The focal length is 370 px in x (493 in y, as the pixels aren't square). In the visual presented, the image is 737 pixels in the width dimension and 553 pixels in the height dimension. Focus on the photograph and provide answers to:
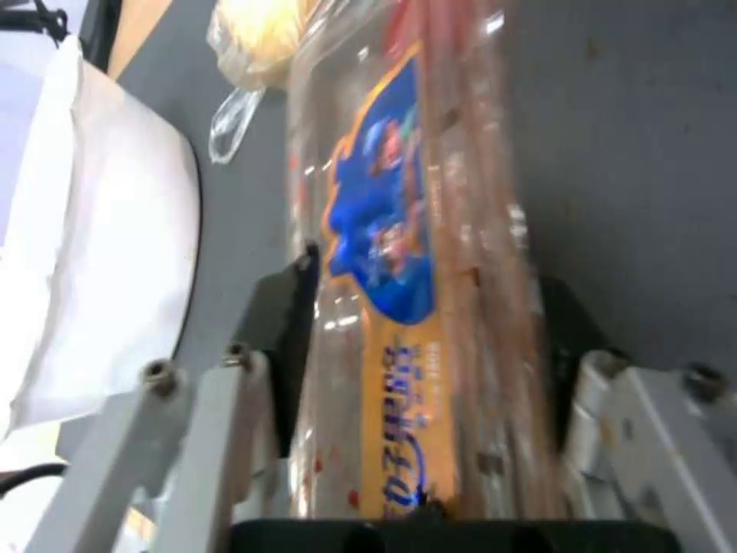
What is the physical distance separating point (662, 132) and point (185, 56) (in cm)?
37.9

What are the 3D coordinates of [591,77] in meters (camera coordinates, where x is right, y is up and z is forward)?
(0.073, 0.048, 0.122)

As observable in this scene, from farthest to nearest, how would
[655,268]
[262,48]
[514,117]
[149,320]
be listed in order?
[149,320], [262,48], [514,117], [655,268]

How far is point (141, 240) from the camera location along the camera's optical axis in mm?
251

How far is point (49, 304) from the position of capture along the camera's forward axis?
0.213 m

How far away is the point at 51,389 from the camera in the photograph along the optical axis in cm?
23.9

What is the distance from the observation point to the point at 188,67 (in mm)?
345

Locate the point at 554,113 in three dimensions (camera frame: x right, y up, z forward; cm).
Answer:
(6.3, 4.2, 12.8)

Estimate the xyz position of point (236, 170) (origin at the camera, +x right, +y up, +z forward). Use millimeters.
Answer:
(-92, 55, 259)

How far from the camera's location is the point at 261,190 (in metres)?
0.236

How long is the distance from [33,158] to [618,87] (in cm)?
44.1

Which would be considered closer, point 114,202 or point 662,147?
point 662,147

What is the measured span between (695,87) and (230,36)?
0.218 meters

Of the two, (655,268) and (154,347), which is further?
(154,347)

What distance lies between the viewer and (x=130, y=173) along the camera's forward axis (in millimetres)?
255

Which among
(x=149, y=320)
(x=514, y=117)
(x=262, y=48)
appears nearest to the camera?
(x=514, y=117)

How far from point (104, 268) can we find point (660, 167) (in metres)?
0.280

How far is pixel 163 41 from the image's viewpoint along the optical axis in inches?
15.80

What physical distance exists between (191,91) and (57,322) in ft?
0.602

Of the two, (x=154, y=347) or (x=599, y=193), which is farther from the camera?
(x=154, y=347)

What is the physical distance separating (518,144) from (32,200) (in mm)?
417

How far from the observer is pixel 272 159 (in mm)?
232

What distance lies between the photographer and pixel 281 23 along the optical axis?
7.98 inches
